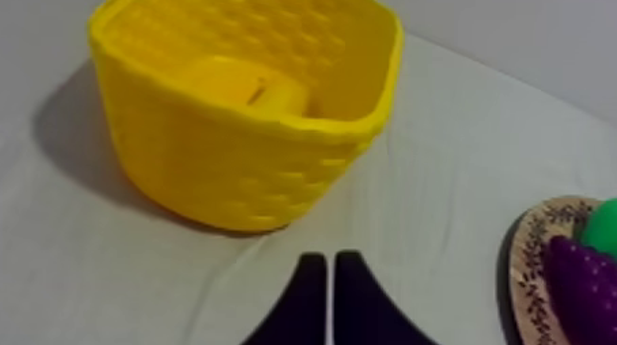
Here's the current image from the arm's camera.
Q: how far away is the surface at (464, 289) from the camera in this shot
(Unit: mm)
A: The depth is 393 millimeters.
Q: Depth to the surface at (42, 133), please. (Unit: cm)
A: 37.6 centimeters.
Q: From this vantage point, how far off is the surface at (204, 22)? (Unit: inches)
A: Close to 18.5 inches.
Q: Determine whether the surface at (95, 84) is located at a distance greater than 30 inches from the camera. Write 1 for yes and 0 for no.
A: 0
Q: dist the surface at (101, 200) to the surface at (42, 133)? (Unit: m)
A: About 0.083 meters, straight-line.
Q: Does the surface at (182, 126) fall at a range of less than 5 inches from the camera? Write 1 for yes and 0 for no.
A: 0
